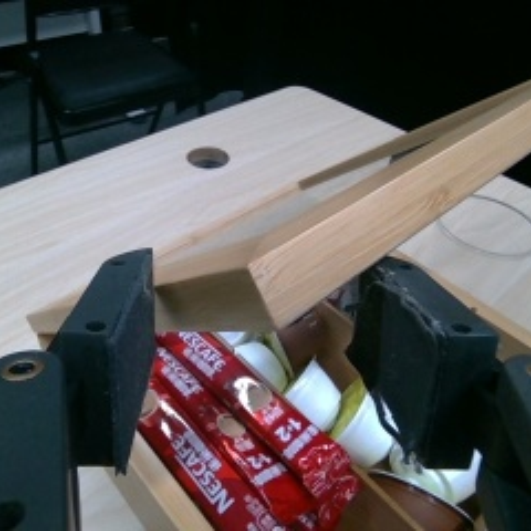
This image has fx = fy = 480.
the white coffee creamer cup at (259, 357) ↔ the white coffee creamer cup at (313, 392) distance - 4 cm
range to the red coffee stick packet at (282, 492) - 21 cm
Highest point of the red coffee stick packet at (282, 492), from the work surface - 8 cm
